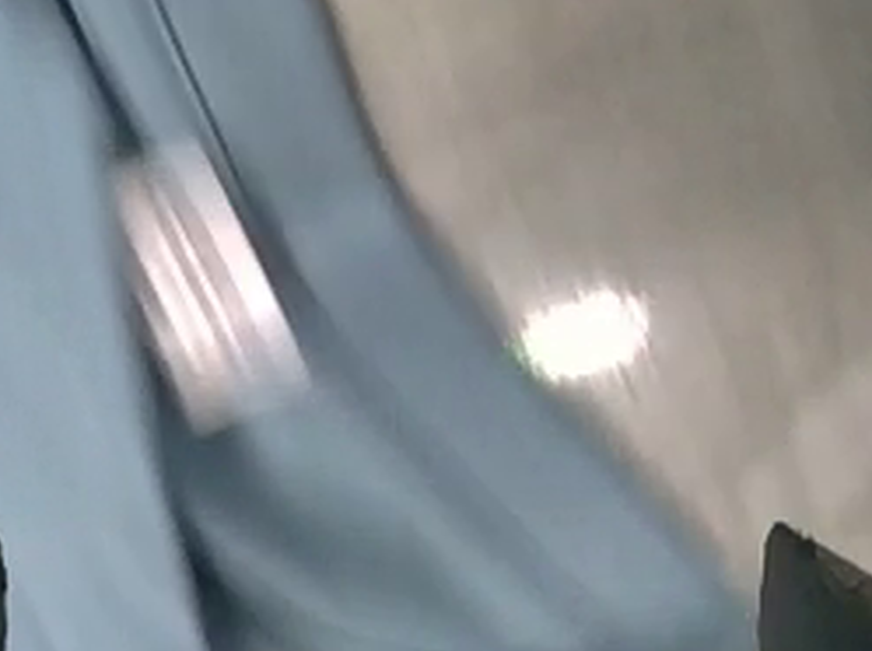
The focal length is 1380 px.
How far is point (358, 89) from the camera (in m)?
0.170
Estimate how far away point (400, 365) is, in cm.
18.6
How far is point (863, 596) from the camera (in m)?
0.120
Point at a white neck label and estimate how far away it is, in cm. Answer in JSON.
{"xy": [204, 285], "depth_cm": 18.8}
